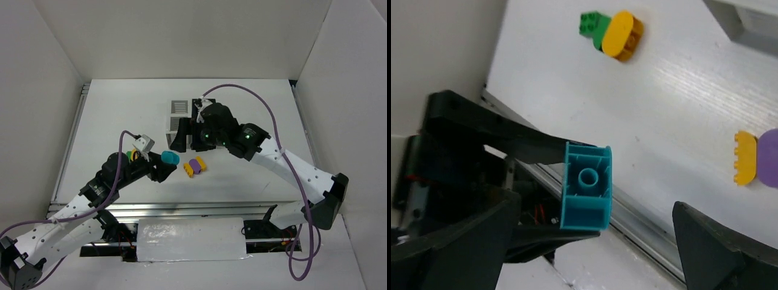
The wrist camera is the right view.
gripper has to go right for the yellow brick at x=623, y=35? (Y/N)
Y
How far does the arm still need to advance before the fingertips are even with the yellow brick at x=623, y=35, in inches?
Roughly 12.4 inches
